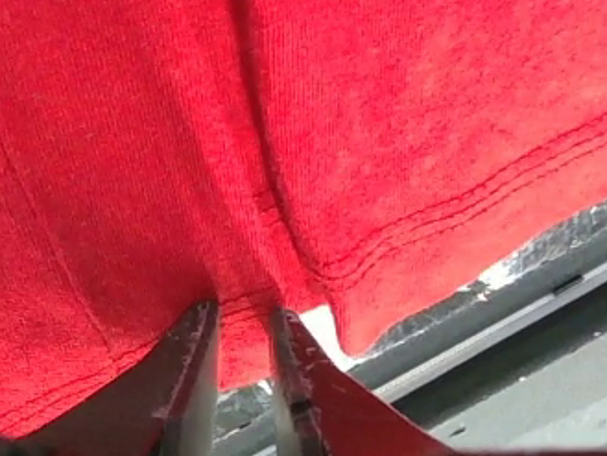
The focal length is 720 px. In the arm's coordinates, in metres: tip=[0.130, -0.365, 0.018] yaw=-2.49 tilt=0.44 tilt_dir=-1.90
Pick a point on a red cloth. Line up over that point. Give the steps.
Red cloth: at (35, 67)
Where the gripper would land: (240, 325)
Gap right in the image ≈ -0.032 m
Gap up in the image ≈ 0.060 m
Image right, in the arm's axes = (cos(yaw), sin(yaw)) = (cos(-2.49), sin(-2.49)) = (-0.795, -0.606)
Image up, in the arm's axes = (-sin(yaw), cos(yaw)) = (0.606, -0.795)
Move = gap right × image right + gap up × image up = -0.032 × (-0.795, -0.606) + 0.060 × (0.606, -0.795) = (0.062, -0.028) m
New position = tip + move = (0.130, -0.365) + (0.062, -0.028) = (0.192, -0.393) m
Length of the move = √(0.062² + (-0.028)²) = 0.068 m
Lined up before the move (within 0.02 m)? 0.068 ≥ 0.02, so no
